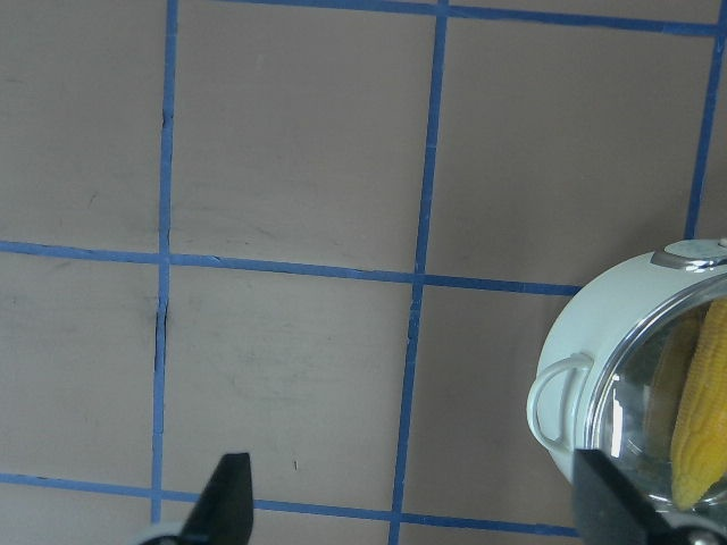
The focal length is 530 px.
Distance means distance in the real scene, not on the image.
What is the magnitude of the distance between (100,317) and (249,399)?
0.164m

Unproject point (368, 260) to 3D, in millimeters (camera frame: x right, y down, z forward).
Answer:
(0, -10, 490)

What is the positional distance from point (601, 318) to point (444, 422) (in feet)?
0.615

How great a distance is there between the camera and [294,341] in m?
0.502

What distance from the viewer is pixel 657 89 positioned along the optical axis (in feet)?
1.515

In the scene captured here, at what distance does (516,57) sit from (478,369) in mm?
286

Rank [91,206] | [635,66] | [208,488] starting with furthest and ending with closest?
[91,206]
[635,66]
[208,488]

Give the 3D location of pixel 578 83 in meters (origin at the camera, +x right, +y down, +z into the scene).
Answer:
(0.186, -0.166, 0.464)

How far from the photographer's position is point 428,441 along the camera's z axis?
0.509m

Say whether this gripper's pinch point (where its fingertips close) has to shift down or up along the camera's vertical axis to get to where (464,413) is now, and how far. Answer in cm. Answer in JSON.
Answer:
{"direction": "down", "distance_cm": 7.8}

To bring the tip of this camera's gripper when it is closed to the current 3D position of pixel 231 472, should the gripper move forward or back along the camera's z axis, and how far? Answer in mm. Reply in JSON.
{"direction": "back", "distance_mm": 28}

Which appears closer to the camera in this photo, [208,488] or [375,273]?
[208,488]

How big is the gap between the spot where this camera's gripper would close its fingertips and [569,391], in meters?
0.262

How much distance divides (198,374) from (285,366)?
0.282 feet

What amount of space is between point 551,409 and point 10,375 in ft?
1.664

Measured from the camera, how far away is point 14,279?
505 millimetres

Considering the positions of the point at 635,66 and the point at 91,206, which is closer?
the point at 635,66

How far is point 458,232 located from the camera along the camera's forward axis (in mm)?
484

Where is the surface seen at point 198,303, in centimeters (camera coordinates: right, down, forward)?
(-16.2, 3.1, 50.1)

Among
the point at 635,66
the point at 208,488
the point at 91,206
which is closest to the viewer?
the point at 208,488

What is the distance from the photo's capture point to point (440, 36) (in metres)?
0.463

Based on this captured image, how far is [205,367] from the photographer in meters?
0.508

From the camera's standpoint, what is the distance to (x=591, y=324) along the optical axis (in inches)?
15.79

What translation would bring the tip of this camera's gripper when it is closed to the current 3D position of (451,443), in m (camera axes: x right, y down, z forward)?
(0.069, 0.108, 0.348)

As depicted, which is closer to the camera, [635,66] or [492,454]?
[635,66]

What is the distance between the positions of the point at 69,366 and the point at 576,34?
1.851ft

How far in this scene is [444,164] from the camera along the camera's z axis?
1.564 feet
